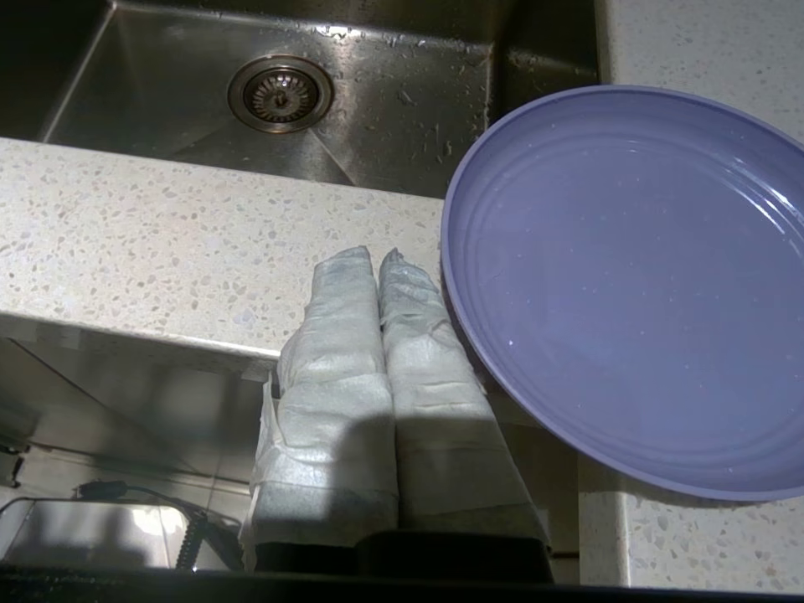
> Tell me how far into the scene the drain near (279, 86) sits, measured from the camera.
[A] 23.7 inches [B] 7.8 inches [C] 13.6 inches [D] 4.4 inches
[A]
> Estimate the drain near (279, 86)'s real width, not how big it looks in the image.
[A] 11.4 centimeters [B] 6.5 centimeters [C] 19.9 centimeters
[A]
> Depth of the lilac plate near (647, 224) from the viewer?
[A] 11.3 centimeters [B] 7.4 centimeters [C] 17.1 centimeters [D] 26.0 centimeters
[D]
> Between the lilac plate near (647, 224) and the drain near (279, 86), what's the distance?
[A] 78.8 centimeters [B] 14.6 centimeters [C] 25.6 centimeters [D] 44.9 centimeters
[D]
